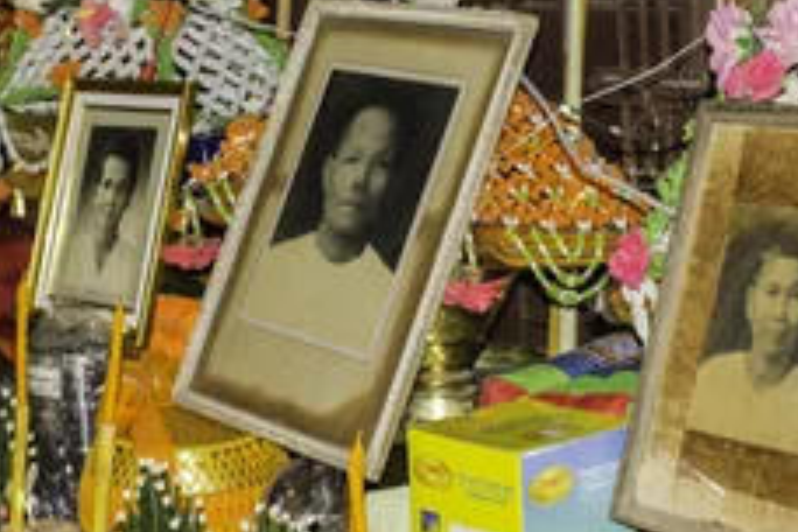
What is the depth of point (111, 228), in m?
2.62
